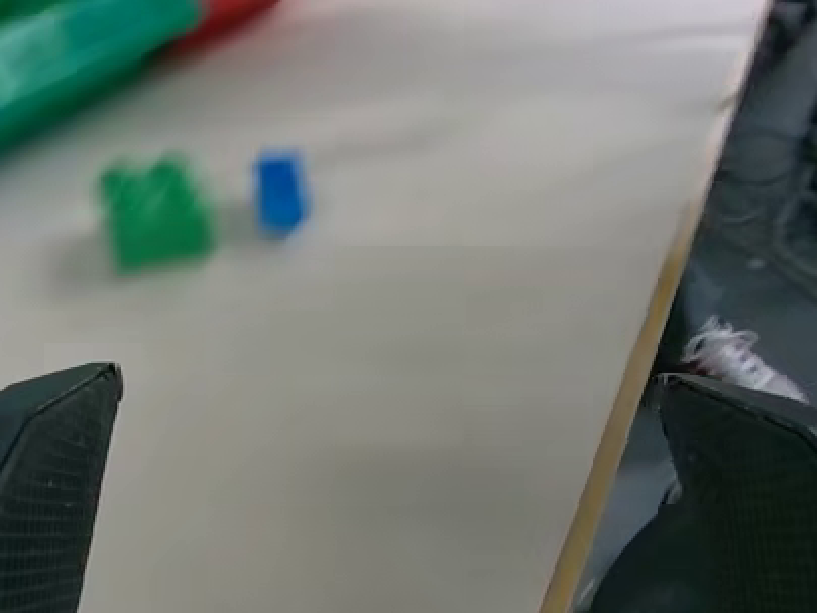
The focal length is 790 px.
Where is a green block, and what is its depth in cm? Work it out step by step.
Position in the image: (158, 216)
Edges: (148, 167), (167, 260)
Span in pixels = √((167 − 148)² + (260 − 167)²) = 95 px
Physical span ≈ 3.0 cm
Distance from the camera = focal length × physical span ÷ span in pixels = 790 × 3.0 ÷ 95 = 24.9 cm
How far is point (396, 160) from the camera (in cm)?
29.3
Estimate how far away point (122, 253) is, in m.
0.24
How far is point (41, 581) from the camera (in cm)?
7.4
